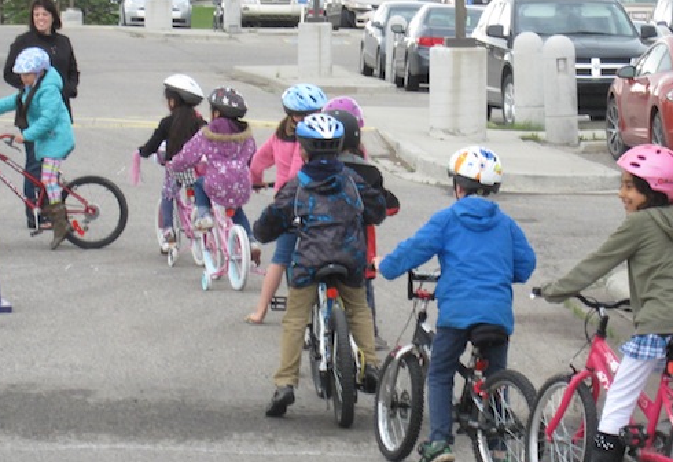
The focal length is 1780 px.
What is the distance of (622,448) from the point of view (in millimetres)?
6917

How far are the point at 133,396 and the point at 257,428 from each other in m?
0.90

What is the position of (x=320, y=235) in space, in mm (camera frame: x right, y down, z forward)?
(-75, 23, 8493)

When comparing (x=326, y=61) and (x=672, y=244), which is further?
(x=326, y=61)

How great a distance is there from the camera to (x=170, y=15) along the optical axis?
4905 cm

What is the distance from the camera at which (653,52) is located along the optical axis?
19.5 metres

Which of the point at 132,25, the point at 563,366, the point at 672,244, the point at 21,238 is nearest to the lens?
the point at 672,244

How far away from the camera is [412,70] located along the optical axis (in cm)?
2965

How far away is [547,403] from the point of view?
722 cm

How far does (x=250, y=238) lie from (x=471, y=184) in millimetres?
5433

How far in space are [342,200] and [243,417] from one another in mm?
1185

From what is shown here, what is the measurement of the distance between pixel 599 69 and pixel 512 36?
1229mm

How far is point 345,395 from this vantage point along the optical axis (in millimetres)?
8426

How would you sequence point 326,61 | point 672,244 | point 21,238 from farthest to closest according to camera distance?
point 326,61
point 21,238
point 672,244

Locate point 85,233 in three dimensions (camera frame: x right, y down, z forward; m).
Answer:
(-1.93, 0.02, 13.71)

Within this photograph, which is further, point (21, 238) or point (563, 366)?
point (21, 238)

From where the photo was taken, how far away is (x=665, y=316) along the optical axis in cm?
690

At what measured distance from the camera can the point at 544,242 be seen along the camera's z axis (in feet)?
46.7

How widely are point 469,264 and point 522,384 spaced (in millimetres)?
592

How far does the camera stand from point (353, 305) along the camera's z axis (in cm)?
872

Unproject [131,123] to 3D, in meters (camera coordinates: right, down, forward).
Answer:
(-2.61, -1.37, 22.68)

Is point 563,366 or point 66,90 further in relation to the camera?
point 66,90

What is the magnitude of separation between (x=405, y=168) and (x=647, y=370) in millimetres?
12491
